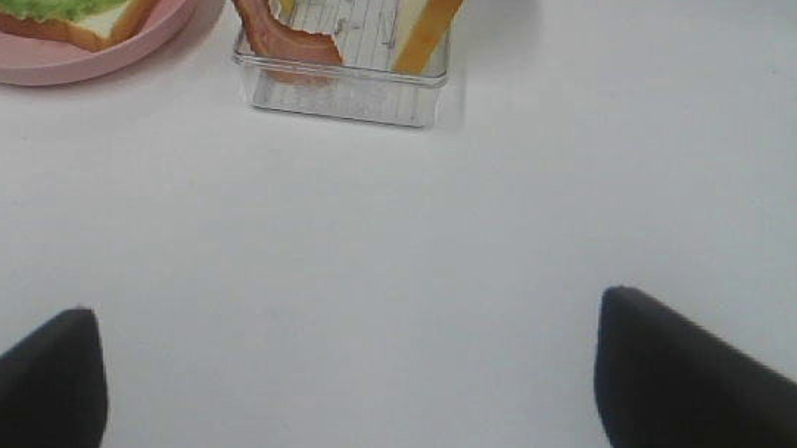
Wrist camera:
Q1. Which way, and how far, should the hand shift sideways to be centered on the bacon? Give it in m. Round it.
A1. Left by 0.03 m.

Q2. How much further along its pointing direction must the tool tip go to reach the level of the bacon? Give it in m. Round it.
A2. 0.36 m.

